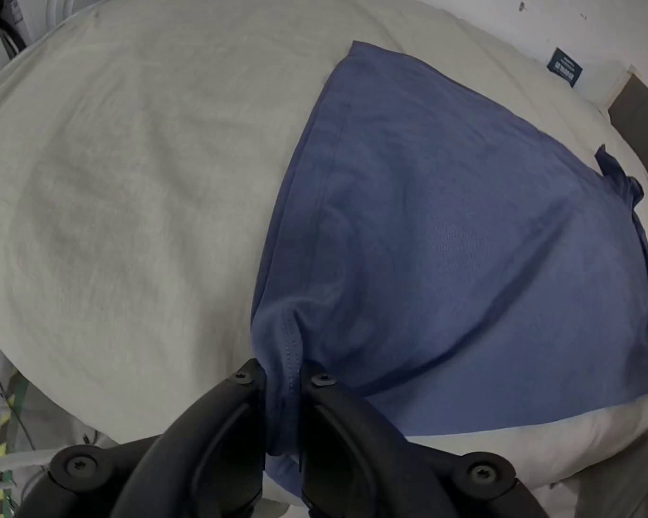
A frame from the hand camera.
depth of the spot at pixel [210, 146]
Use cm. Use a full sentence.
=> Seen from the camera, the spot at pixel [210, 146] lies at a depth of 15.6 centimeters.
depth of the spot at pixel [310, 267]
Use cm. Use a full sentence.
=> Seen from the camera, the spot at pixel [310, 267] lies at a depth of 13.8 centimeters.
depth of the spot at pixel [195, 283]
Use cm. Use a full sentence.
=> Seen from the camera, the spot at pixel [195, 283] lies at a depth of 12.2 centimeters.
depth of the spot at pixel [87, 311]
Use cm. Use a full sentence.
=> Seen from the camera, the spot at pixel [87, 311] lies at a depth of 10.5 centimeters.
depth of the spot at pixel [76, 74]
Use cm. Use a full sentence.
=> Seen from the camera, the spot at pixel [76, 74] lies at a depth of 17.5 centimeters.
